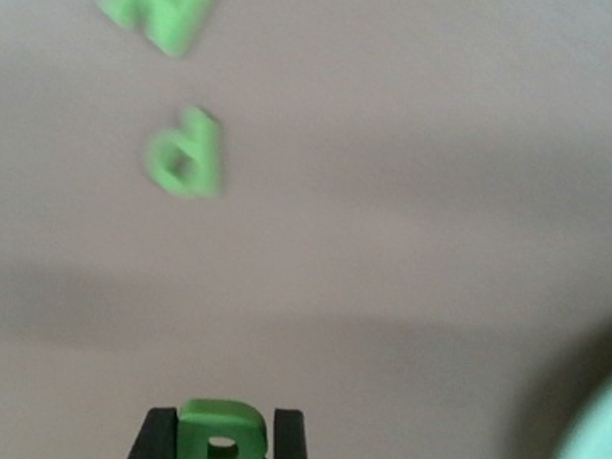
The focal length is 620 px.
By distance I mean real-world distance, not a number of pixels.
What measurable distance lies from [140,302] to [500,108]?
0.560ft

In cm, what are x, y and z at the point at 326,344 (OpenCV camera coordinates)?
(0.9, 5.1, 27.8)

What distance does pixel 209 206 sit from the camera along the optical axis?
25.9cm

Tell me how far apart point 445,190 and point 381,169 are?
2.8cm

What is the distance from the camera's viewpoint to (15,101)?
0.801 feet

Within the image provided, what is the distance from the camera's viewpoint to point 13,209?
10.09 inches

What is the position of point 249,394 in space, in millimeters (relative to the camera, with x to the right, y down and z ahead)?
(-26, 75, 284)

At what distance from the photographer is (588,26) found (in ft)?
0.80

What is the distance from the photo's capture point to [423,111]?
0.825 feet

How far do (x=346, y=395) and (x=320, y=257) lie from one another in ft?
0.22

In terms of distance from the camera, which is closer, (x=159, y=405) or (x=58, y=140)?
(x=58, y=140)

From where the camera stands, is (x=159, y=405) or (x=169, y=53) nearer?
(x=169, y=53)

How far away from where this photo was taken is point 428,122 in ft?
0.83

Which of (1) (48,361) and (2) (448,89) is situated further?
(1) (48,361)

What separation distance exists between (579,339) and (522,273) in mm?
42

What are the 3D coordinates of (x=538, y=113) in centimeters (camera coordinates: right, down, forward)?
(9.2, -4.6, 25.3)

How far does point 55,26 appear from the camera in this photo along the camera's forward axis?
0.778ft

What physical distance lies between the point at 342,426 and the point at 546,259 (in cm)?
11.7

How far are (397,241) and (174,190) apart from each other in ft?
0.31

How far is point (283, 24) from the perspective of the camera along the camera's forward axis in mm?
240

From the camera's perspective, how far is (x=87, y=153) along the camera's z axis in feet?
0.82
